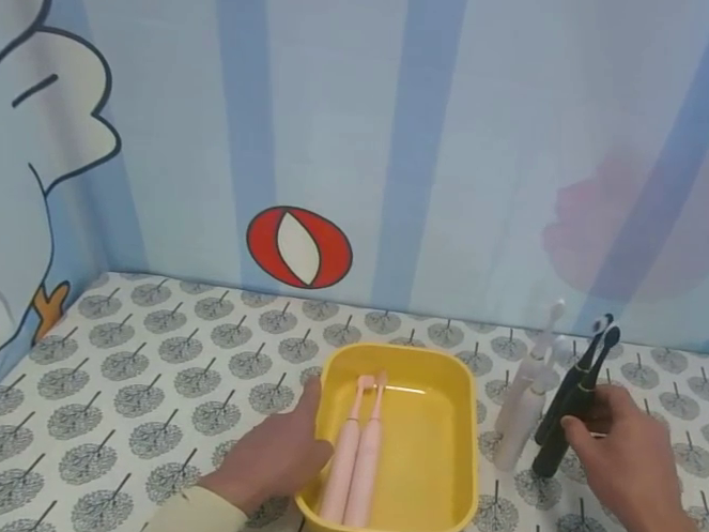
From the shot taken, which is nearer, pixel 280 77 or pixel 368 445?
pixel 368 445

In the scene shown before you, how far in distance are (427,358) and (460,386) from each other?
57 millimetres

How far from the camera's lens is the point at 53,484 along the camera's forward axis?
1.709 ft

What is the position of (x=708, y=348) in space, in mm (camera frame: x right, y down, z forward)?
(499, 126, 727)

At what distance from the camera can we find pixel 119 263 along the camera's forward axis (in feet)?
2.596

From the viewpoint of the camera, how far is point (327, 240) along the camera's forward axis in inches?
28.59

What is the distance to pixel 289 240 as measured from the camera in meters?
0.738

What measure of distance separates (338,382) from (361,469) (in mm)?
126

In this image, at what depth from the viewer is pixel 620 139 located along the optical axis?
580mm

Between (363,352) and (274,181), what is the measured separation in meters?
0.250

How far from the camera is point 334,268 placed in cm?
75.0

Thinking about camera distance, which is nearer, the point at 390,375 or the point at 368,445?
the point at 368,445

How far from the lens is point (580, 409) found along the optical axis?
0.485 m

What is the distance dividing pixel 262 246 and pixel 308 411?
31.9 cm

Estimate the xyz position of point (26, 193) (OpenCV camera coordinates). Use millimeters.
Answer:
(-350, -84, 644)

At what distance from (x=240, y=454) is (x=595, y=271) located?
496 millimetres

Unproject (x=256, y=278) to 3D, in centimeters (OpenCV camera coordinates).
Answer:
(-13.5, 2.1, 78.7)

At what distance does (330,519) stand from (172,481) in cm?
16.2

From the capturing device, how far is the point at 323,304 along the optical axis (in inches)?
30.35

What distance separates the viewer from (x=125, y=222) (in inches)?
29.99
